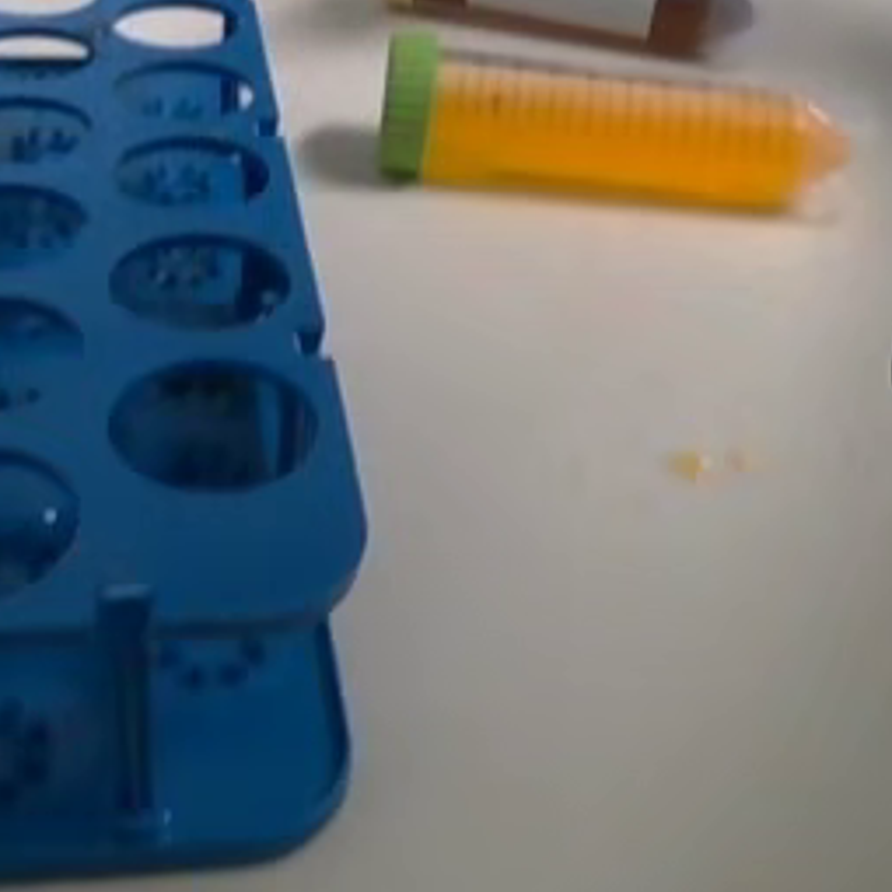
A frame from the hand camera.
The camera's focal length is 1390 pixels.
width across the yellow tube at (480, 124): 2.9 centimetres
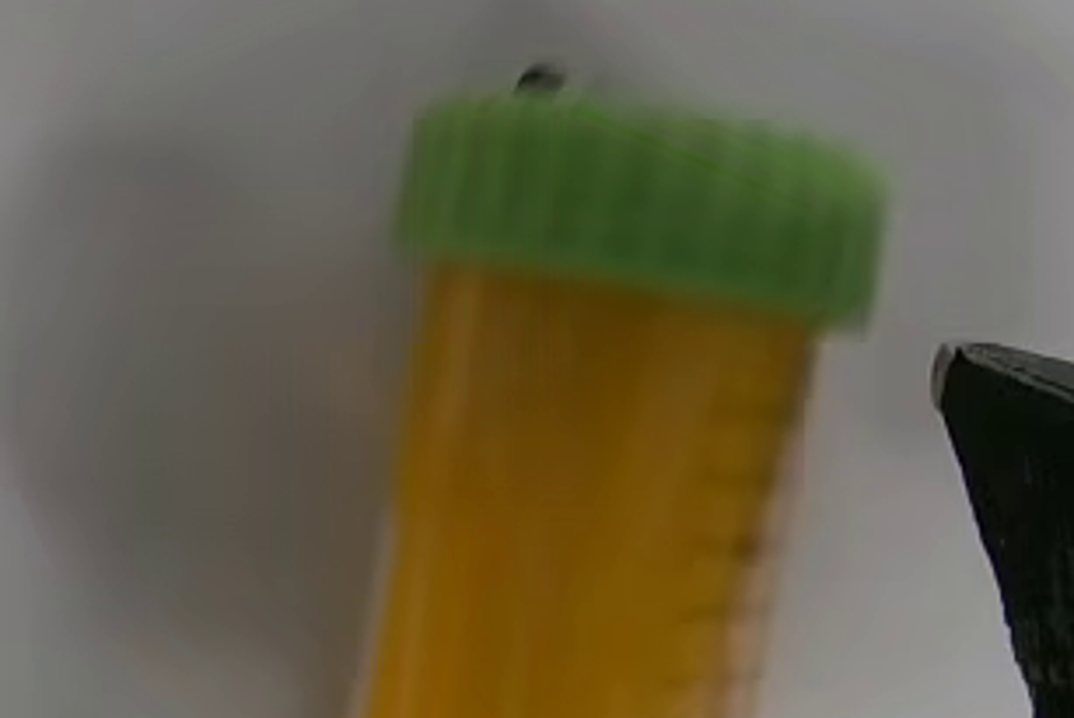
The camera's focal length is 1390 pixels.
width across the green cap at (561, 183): 1.2 centimetres
